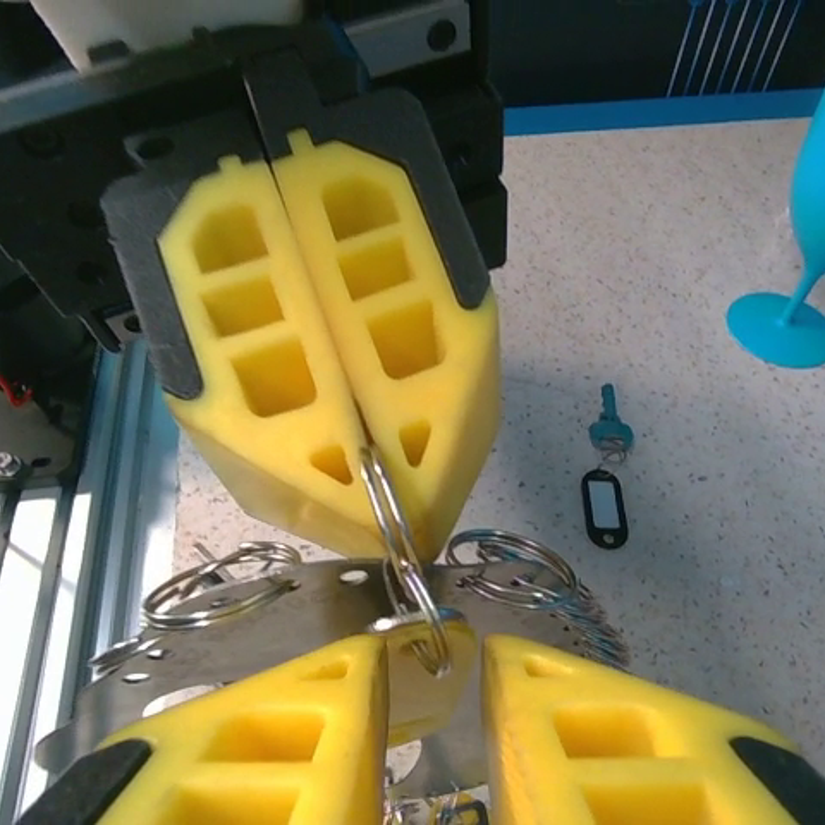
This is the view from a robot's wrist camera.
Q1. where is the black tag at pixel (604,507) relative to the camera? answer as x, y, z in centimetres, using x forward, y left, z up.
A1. (37.1, -9.8, -4.9)

